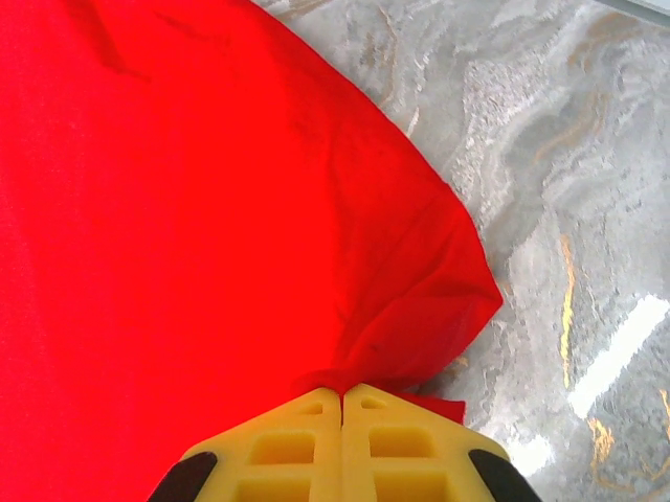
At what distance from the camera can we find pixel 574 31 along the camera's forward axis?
17.5cm

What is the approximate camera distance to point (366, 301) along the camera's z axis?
0.193 meters

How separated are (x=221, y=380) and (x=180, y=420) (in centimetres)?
3.8

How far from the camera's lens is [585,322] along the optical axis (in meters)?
0.179

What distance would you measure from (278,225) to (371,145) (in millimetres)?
62

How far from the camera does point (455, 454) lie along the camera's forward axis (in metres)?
0.063

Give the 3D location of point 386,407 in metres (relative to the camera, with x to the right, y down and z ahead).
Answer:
(0.010, 0.030, 0.079)

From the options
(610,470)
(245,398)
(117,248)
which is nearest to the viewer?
(610,470)

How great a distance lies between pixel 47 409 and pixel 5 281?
85 mm

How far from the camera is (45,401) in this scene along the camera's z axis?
0.836ft

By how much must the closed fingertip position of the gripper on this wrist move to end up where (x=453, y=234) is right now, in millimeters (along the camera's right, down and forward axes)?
(53, -43, 95)

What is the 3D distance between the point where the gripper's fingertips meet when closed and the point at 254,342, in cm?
13.3

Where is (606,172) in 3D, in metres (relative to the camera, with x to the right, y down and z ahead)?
(0.116, -0.034, 0.173)

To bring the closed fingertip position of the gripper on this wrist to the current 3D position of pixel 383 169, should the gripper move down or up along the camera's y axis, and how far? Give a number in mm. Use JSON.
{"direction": "up", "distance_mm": 75}

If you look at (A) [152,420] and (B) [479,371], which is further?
(A) [152,420]

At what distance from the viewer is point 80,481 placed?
0.826 ft

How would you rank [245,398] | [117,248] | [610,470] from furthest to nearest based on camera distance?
1. [117,248]
2. [245,398]
3. [610,470]

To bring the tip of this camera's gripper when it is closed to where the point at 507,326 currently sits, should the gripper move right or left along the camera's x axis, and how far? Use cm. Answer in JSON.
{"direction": "right", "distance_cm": 7.8}

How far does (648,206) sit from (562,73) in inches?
2.65

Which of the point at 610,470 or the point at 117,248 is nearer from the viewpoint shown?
the point at 610,470

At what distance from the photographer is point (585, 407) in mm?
180

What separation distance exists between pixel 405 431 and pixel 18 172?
299 mm

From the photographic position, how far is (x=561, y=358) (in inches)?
7.19

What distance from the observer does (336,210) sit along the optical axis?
7.97 inches

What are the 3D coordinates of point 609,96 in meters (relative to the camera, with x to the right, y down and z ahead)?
(0.116, -0.066, 0.171)

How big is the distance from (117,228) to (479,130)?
0.210 m

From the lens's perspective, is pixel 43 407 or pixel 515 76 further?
pixel 43 407
